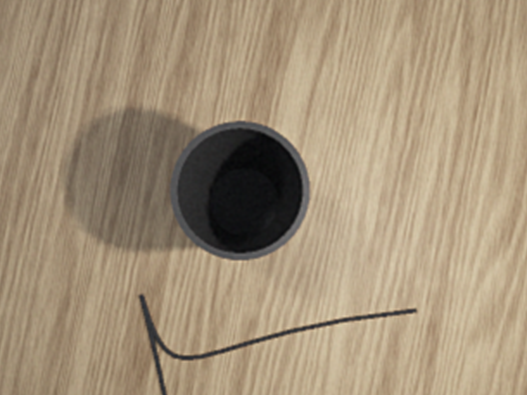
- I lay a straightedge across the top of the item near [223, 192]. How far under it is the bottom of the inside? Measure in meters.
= 0.137
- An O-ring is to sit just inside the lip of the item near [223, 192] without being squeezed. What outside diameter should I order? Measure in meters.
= 0.080
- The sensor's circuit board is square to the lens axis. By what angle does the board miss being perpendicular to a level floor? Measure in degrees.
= 86
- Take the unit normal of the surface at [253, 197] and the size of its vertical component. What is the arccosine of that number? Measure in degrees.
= 0
